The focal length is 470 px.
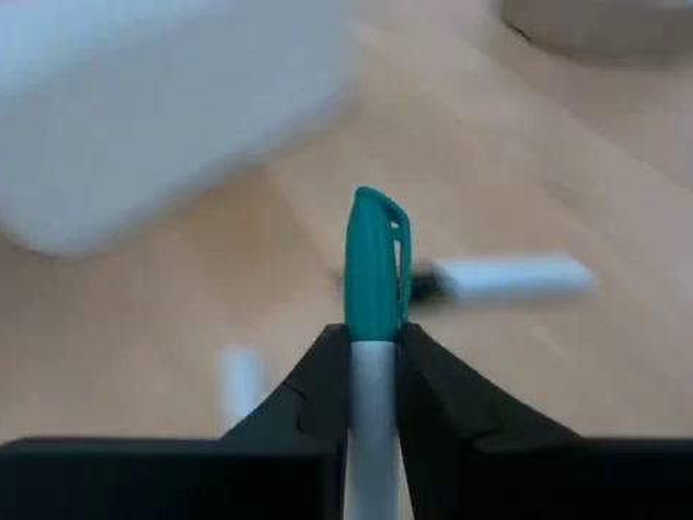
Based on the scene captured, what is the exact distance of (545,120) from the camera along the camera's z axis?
0.236m

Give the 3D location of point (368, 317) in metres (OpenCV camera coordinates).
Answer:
(0.005, 0.013, 0.108)

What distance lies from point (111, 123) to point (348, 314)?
0.123 m

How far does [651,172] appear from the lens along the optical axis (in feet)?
0.698

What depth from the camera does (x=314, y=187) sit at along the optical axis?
0.708ft

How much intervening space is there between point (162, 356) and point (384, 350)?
10.0cm

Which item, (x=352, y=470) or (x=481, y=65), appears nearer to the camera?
(x=352, y=470)

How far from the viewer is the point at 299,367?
0.264 ft

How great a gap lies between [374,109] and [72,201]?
0.152 metres

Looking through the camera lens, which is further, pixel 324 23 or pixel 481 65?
pixel 481 65

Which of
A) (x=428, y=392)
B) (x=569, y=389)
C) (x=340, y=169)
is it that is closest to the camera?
(x=428, y=392)

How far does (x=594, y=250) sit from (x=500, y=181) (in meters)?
0.049

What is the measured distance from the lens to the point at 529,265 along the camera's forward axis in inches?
7.05

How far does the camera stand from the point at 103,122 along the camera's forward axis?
16.6cm

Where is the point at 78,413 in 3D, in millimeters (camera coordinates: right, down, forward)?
(-93, 53, 156)

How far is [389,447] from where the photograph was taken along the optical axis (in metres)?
0.101

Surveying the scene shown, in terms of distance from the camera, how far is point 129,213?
0.664 feet
